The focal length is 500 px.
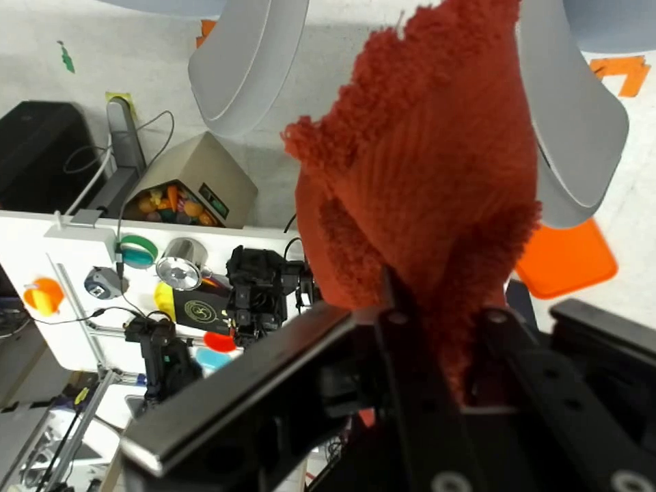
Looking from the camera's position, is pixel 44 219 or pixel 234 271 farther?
pixel 44 219

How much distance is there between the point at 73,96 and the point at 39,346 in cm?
123.7

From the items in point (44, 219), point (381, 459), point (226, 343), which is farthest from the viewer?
point (226, 343)

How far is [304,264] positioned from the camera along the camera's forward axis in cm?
100.9

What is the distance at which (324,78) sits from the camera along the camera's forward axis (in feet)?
4.764

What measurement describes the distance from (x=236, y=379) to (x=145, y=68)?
1619mm

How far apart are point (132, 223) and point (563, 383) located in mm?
1099

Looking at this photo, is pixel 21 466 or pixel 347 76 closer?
pixel 347 76

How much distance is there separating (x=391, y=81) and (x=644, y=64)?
149.5 cm

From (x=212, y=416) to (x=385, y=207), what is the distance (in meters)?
0.086

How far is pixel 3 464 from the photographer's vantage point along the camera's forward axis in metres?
1.854

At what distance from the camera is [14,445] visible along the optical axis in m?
1.897

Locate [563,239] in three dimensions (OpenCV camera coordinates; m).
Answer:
(0.794, -0.022, 1.681)

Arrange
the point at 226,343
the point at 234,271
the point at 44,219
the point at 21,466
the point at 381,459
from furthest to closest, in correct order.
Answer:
the point at 21,466 > the point at 226,343 > the point at 44,219 > the point at 234,271 > the point at 381,459

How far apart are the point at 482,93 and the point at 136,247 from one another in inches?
41.10

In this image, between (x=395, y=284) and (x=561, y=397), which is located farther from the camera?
(x=395, y=284)

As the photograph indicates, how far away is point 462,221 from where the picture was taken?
15.3cm

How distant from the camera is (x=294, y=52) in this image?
0.504m

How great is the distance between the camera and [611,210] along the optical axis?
162.5 centimetres

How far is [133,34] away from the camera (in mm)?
1456

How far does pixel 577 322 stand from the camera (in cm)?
12.0

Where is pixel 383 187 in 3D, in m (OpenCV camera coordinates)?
(0.017, -0.018, 0.153)

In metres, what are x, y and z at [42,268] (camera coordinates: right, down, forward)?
(-0.668, 0.053, 1.181)
